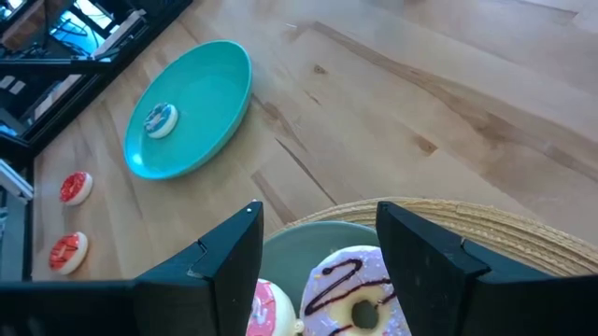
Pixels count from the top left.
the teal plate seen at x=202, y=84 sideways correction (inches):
left: 5.4
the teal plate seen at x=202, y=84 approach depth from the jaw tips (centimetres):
32.4
